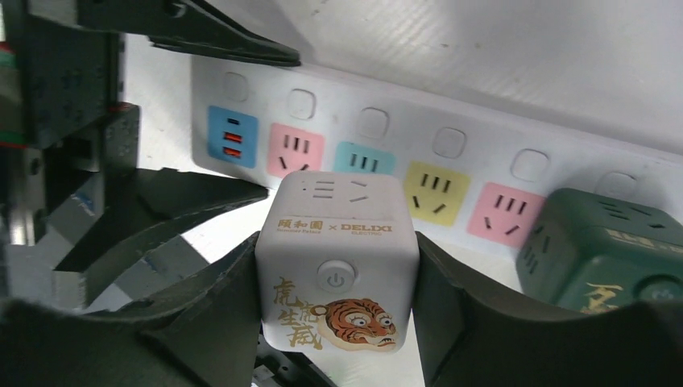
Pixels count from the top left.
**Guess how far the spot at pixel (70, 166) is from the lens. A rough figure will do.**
16 cm.

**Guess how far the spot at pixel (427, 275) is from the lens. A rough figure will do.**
11 cm.

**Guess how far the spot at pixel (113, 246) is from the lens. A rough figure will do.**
15 cm.

